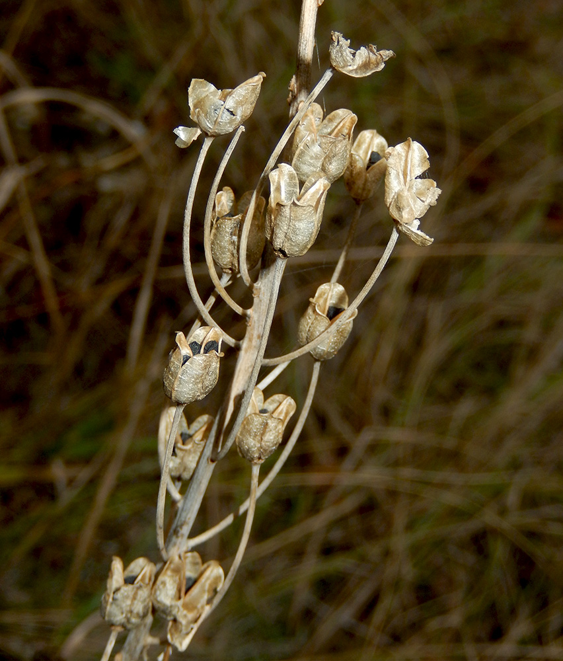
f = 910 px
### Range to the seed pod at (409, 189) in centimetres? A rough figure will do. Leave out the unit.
13

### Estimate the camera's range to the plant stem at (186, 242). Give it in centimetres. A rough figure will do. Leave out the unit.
13

